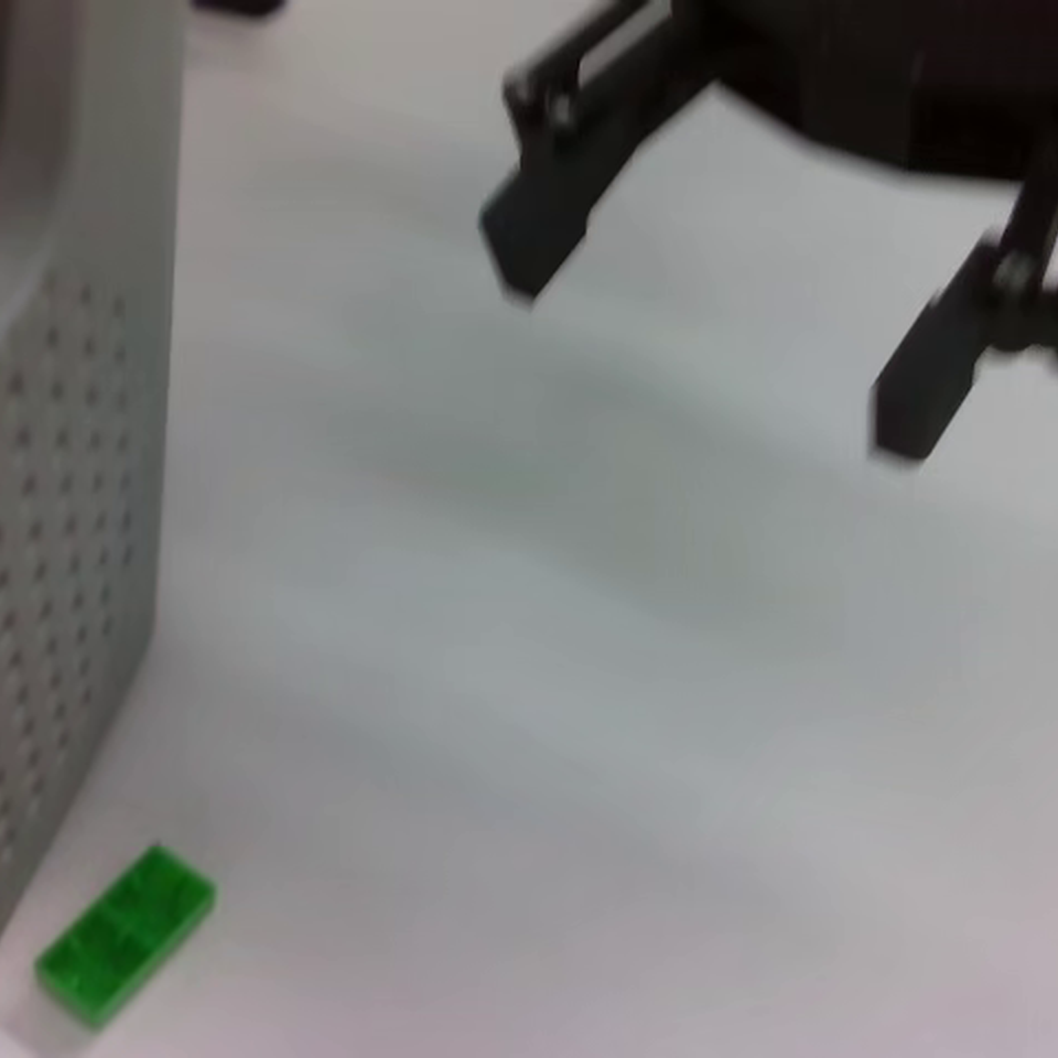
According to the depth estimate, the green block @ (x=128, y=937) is 250 mm from the camera.
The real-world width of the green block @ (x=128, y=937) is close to 18 mm.
